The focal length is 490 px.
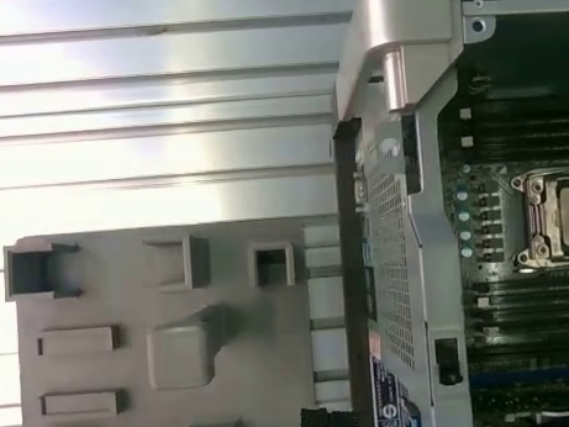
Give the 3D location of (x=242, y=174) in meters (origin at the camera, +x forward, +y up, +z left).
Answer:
(0.381, 0.029, 0.032)

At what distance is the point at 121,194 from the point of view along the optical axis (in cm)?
37.8

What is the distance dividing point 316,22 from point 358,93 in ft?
0.46

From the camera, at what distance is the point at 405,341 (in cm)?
24.0

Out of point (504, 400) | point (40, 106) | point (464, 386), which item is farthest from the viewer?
point (40, 106)

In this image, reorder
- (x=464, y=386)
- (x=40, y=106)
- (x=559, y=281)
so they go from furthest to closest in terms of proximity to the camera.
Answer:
1. (x=40, y=106)
2. (x=559, y=281)
3. (x=464, y=386)

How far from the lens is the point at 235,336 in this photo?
36.0 cm

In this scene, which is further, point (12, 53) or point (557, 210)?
point (12, 53)

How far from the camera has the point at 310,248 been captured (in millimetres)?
374

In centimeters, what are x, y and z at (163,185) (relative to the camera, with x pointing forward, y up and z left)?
(37.9, 2.1, 9.2)

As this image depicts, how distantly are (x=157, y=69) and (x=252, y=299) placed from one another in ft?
0.63

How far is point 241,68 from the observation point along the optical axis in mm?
388

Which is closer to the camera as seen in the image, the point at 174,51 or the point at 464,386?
the point at 464,386

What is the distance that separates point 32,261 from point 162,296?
9.4 cm

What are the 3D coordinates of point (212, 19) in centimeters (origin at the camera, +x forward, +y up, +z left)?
(39.2, 15.1, 5.5)

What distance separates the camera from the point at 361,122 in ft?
1.08

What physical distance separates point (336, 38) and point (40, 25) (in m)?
0.23

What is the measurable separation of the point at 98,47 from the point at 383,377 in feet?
1.09

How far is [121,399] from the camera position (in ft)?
1.16

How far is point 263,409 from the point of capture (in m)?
0.35

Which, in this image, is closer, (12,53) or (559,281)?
(559,281)

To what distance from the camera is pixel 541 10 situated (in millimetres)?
219

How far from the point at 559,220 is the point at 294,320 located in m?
0.21
